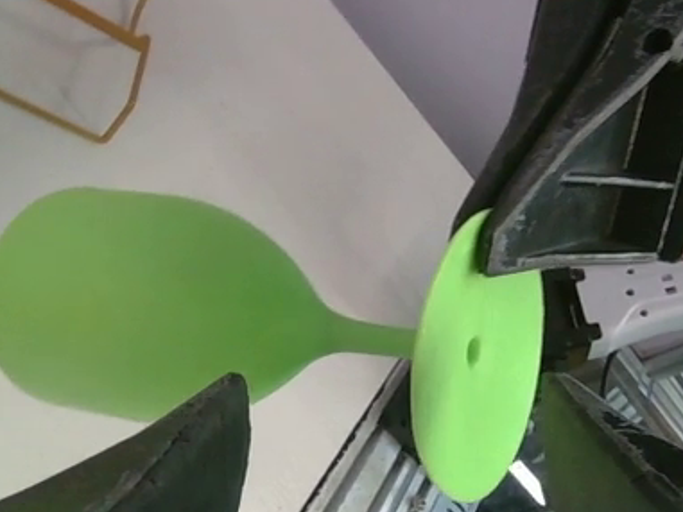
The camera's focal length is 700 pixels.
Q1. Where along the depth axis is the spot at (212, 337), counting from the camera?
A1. I'd estimate 16.8 centimeters.

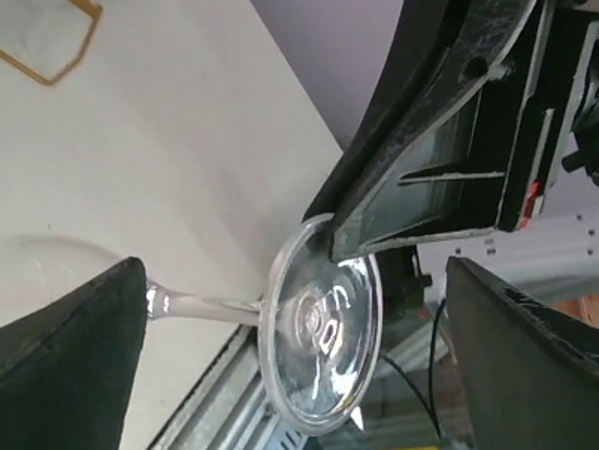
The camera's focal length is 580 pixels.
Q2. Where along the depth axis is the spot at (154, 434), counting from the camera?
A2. I'd estimate 45.8 centimeters.

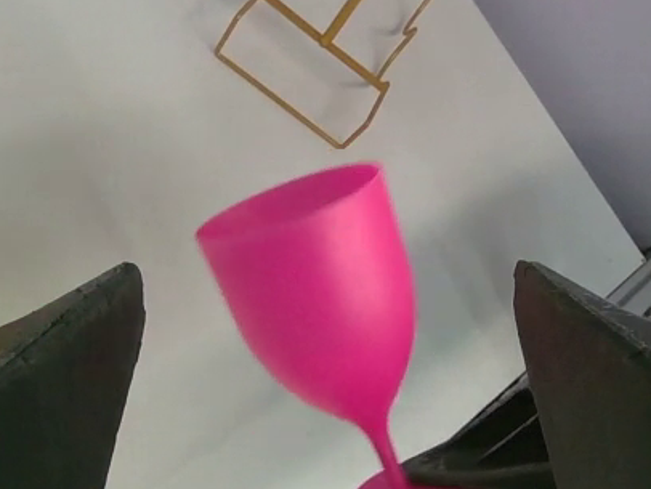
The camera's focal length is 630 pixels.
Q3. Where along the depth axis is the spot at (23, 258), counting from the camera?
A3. I'd estimate 41.5 centimeters.

